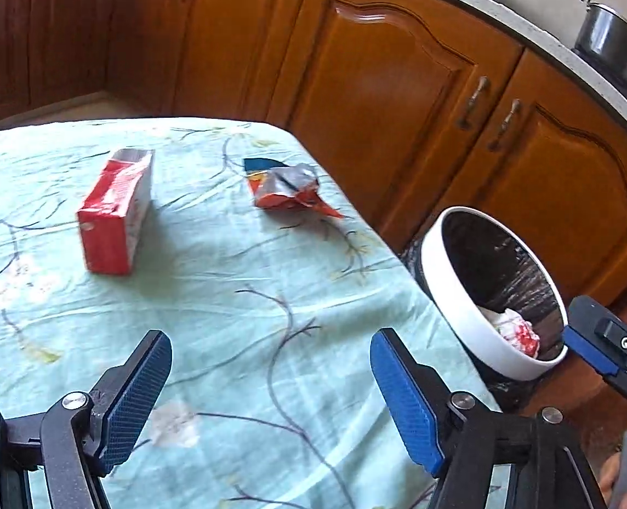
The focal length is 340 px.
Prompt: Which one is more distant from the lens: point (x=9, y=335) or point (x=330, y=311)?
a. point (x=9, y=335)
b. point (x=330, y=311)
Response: b

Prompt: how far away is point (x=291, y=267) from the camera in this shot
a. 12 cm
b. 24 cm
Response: b

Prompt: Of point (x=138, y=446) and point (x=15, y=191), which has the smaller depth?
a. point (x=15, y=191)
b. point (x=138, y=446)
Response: b

